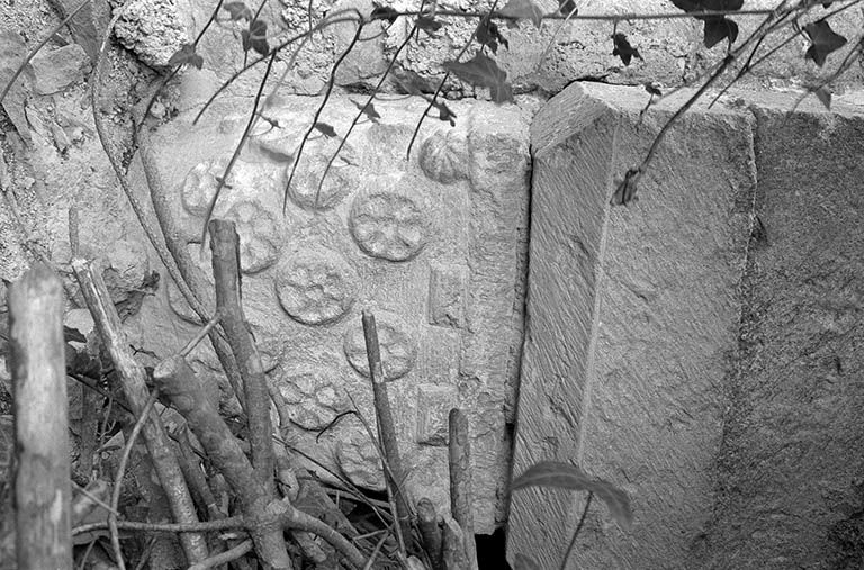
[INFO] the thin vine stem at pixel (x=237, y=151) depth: 4.1 feet
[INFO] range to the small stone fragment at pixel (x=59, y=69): 5.1 feet
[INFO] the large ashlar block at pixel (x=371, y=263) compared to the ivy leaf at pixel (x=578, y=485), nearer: the ivy leaf
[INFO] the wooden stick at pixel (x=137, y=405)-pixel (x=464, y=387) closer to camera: the wooden stick at pixel (x=137, y=405)
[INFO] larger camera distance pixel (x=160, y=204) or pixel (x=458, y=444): pixel (x=160, y=204)
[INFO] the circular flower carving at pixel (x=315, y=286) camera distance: 5.2 feet
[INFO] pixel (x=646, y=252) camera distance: 4.8 feet
